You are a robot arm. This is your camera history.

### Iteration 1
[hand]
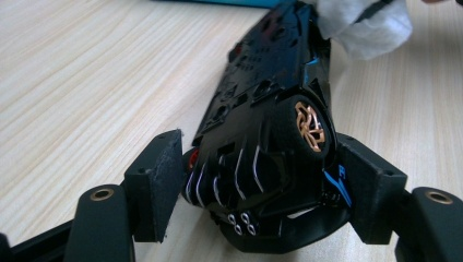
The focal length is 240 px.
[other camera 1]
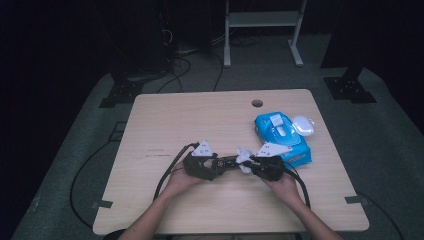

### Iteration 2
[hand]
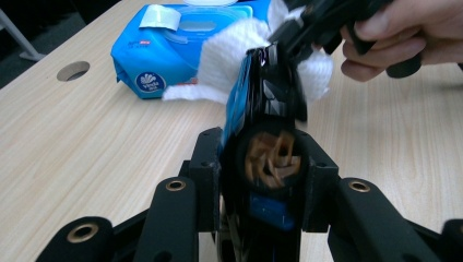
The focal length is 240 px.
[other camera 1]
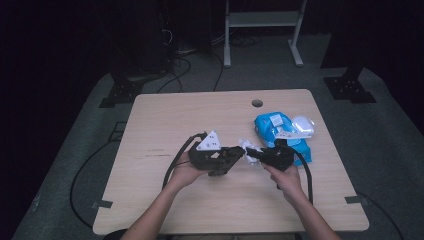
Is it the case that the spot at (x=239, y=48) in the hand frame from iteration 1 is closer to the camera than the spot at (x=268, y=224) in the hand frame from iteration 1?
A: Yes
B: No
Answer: B
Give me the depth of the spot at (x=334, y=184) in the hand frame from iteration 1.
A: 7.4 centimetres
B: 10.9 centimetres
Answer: A
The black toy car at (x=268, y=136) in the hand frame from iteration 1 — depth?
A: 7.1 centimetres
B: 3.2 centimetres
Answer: A
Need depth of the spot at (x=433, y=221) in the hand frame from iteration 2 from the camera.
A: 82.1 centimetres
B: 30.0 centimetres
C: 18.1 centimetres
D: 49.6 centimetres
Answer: C
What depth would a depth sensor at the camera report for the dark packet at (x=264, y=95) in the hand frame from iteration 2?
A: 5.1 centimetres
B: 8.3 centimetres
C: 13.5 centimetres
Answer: B
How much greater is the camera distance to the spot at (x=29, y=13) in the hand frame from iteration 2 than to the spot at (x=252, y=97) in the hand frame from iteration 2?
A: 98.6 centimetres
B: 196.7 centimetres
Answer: B
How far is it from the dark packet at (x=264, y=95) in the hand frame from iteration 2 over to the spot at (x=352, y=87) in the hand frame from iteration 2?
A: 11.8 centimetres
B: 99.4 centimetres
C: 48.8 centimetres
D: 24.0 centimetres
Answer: D
